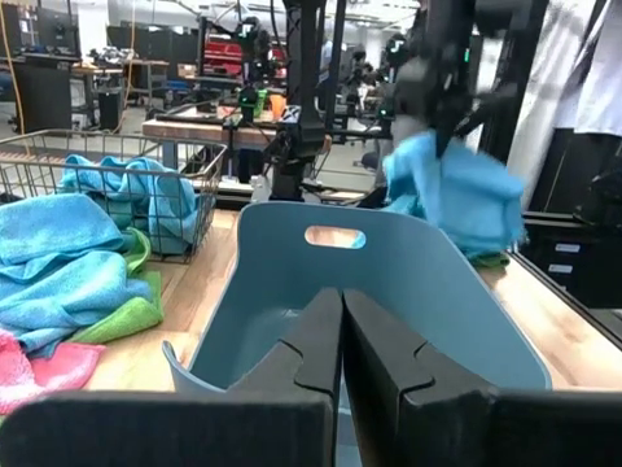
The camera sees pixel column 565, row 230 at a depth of 800 mm.
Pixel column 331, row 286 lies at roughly 448 mm from the camera.
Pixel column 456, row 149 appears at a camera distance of 578 mm.
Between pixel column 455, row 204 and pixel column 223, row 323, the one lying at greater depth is pixel column 455, row 204.
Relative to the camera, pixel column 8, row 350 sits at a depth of 315 mm.
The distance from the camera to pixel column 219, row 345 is 310 mm.
